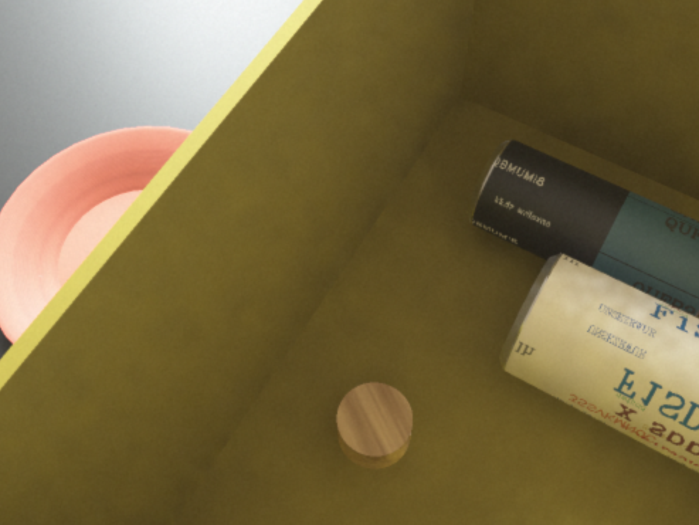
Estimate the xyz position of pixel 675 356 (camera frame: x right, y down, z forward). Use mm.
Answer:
(148, 43, 408)

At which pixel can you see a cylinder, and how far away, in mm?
[375, 424], 439 mm

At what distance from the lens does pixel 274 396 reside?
0.47 meters

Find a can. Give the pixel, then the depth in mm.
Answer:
(648, 369), 409 mm

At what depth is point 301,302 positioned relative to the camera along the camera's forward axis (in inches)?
18.13

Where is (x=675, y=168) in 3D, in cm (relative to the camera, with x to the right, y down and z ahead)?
(18.8, -5.5, 51.4)

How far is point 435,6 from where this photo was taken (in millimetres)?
433

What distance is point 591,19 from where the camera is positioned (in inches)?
18.05

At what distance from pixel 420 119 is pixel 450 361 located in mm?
137

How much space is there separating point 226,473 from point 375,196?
0.17 metres

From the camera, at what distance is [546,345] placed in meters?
0.42

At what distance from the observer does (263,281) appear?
393mm

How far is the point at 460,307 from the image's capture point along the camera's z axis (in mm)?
493

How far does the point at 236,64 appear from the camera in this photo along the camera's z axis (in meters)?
0.58
